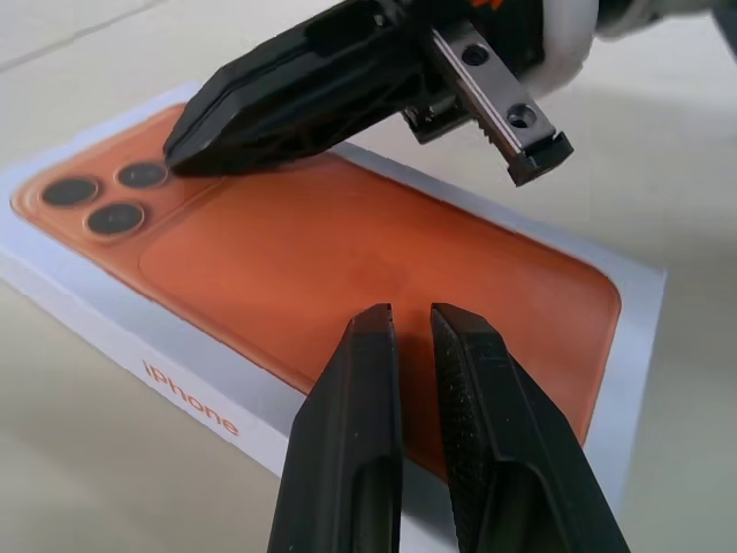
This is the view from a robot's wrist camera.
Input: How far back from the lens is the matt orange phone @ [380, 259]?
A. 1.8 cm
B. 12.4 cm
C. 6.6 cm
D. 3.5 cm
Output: B
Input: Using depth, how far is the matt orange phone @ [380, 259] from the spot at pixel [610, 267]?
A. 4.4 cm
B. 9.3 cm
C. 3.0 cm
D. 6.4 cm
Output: D
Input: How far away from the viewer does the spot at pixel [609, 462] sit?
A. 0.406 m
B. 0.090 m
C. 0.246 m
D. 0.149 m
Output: B
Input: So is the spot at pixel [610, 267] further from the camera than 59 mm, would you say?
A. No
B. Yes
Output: B
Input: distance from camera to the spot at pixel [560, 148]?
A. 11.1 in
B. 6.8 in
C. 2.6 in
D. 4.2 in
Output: D
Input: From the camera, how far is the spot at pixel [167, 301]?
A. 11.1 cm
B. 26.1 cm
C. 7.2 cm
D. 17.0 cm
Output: A
